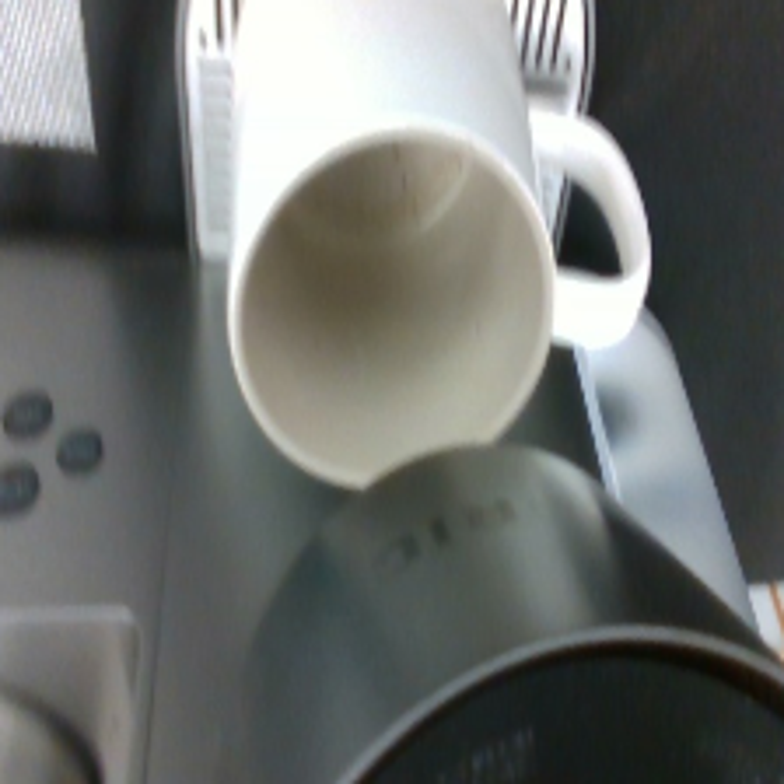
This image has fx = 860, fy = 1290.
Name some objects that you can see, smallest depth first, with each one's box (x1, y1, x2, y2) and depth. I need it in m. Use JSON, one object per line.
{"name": "stainless steel sink", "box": [0, 242, 752, 784], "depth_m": 0.280}
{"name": "white mug", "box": [228, 0, 651, 486], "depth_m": 0.320}

